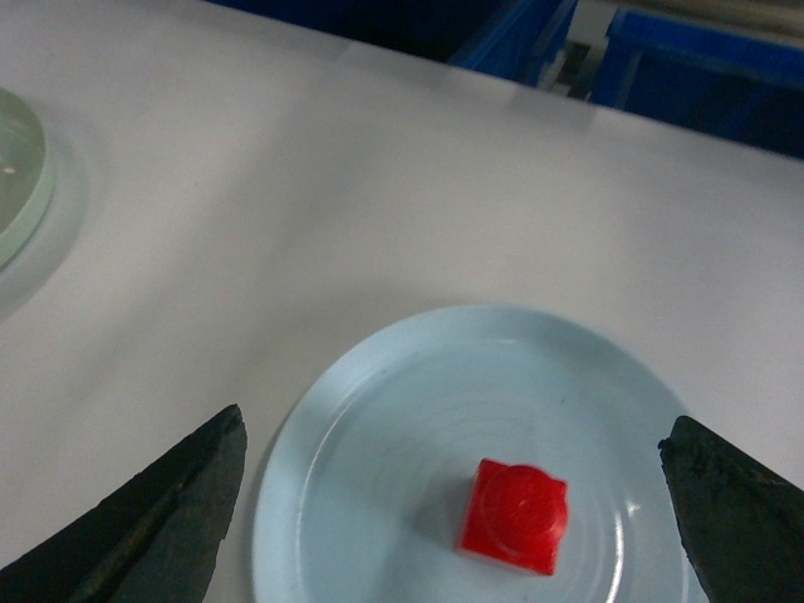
width of the small red block near (x=514, y=515): 3.1 cm.
distance camera to the light blue plate near (x=415, y=429): 21.7 cm.
direct distance the light blue plate near (x=415, y=429)–the small red block near (x=514, y=515): 7.2 cm.
